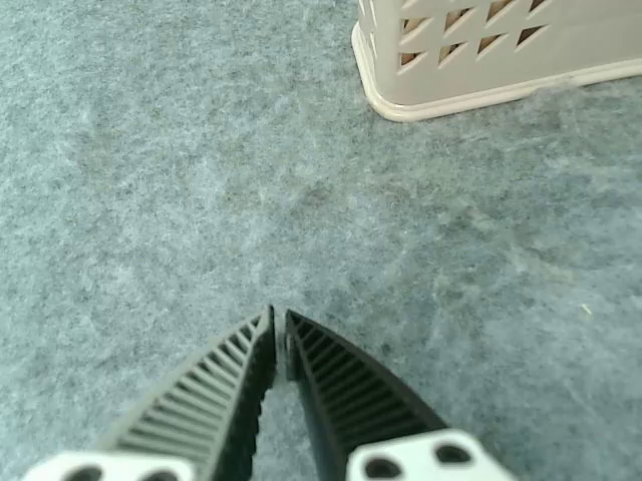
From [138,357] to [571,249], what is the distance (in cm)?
15.1

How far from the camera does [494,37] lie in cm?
15.7

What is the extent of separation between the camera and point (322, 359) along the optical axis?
0.345ft

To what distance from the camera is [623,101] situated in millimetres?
173

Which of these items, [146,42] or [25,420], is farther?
[146,42]

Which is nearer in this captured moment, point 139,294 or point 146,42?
point 139,294

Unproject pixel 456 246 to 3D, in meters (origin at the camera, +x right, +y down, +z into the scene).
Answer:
(0.050, 0.004, 0.159)

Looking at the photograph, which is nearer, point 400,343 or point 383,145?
point 400,343

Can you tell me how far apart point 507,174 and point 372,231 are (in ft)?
0.176

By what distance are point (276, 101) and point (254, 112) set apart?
0.010 metres

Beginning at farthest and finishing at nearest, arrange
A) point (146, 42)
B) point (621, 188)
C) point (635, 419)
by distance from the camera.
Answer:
point (146, 42) → point (621, 188) → point (635, 419)

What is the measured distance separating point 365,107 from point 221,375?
12.7cm

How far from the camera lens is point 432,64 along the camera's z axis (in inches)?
6.36

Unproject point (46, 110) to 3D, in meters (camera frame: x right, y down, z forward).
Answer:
(-0.118, -0.056, 0.204)

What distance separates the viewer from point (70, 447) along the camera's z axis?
0.146m

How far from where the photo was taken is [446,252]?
0.158 m

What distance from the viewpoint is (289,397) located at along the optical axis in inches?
5.75

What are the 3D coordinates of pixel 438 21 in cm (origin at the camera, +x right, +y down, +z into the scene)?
(4.1, -6.9, 14.7)

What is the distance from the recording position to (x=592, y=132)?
0.555 ft

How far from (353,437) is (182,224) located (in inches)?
4.59

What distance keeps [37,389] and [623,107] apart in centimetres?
23.3

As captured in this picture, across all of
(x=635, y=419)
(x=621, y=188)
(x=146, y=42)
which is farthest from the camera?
(x=146, y=42)

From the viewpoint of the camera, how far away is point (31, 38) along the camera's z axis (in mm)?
223
